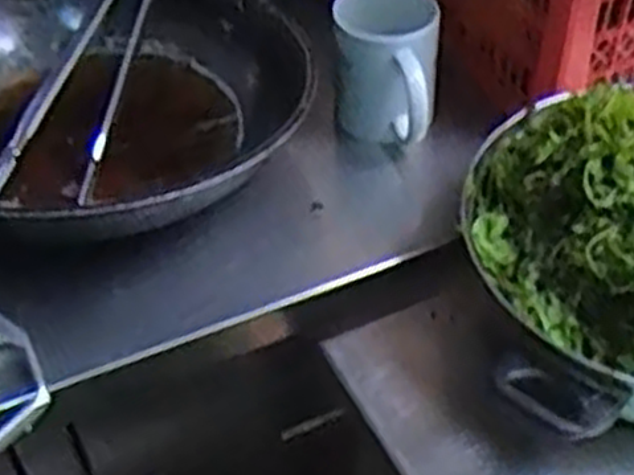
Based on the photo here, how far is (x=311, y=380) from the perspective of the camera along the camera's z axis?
0.786 meters

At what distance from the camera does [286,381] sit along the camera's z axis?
789mm

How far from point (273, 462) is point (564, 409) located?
14.49 inches

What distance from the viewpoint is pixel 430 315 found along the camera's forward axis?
2.135 feet

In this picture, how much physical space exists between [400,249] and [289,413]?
201 millimetres

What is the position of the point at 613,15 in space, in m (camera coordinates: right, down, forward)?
(0.215, -0.159, 0.701)

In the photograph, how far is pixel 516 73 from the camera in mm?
838

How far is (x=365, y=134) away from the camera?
0.755m

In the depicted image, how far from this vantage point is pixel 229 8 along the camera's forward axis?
31.42 inches

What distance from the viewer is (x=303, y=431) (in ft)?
2.642

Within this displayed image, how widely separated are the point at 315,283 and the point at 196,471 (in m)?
0.260

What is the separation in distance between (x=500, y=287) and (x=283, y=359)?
0.248 m

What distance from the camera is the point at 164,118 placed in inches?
30.84

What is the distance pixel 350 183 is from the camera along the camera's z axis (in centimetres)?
74.4

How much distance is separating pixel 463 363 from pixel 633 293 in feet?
0.412

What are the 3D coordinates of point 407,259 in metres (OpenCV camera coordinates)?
(0.064, 0.016, 0.676)

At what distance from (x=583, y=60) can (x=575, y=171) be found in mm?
159

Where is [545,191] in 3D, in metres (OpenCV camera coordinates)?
(0.141, -0.028, 0.588)
